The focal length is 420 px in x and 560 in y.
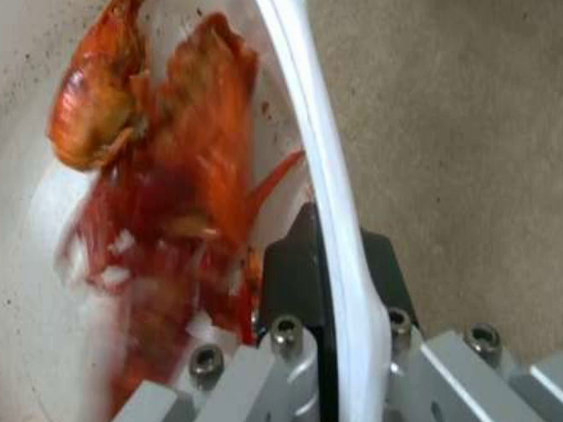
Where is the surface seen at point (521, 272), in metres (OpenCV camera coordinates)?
(0.360, 0.070, 0.613)

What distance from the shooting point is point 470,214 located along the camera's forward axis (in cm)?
64.4

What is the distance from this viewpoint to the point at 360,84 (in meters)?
0.720

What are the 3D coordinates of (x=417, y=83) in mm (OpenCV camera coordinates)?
(225, -157, 674)

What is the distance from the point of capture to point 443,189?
661 millimetres

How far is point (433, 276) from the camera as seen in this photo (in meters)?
0.676

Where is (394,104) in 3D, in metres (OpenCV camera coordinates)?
(0.192, -0.135, 0.693)

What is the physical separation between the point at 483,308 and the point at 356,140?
289 millimetres

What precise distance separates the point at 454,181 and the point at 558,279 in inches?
6.98

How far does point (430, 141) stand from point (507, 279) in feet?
0.643

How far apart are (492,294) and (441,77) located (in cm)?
26.7

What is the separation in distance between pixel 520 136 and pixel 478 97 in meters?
0.074

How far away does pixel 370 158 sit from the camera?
71.7 centimetres

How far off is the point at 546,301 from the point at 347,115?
376mm

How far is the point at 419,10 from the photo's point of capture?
0.669 meters

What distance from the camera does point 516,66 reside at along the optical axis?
0.607m

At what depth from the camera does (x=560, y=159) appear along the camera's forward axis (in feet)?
1.922

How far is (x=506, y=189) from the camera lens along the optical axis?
619mm
